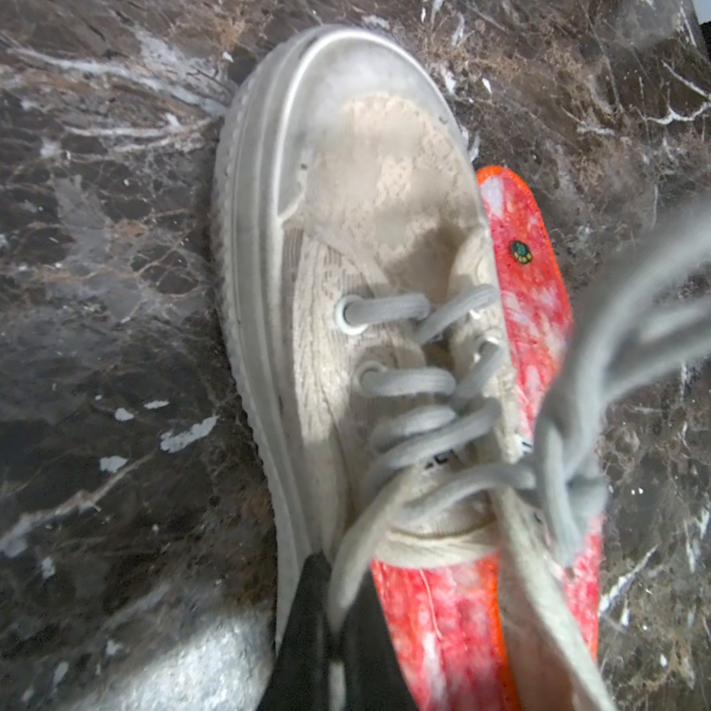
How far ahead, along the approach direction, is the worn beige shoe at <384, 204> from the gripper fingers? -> 0.066m
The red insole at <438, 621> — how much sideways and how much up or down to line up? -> 0.028m right, 0.014m down
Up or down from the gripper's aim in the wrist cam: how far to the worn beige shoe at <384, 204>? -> 0.069m up
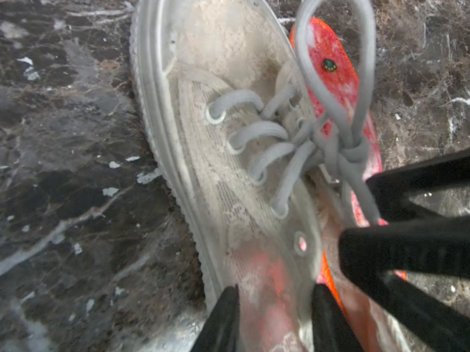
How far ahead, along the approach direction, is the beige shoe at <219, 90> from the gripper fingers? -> 0.071m
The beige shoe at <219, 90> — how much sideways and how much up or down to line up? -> 0.026m left, 0.051m up
